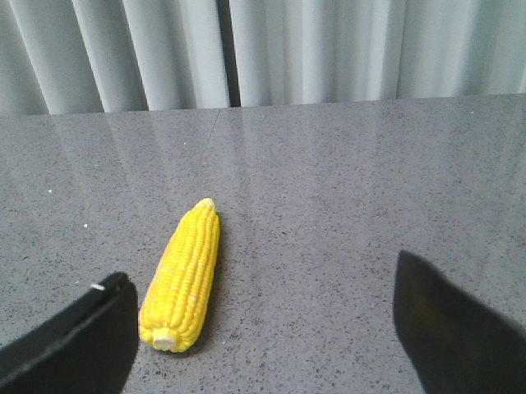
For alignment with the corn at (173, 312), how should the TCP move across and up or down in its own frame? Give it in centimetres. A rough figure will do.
Move 7cm to the left and 12cm down.
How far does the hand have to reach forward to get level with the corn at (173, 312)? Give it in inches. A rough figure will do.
Approx. 6in.
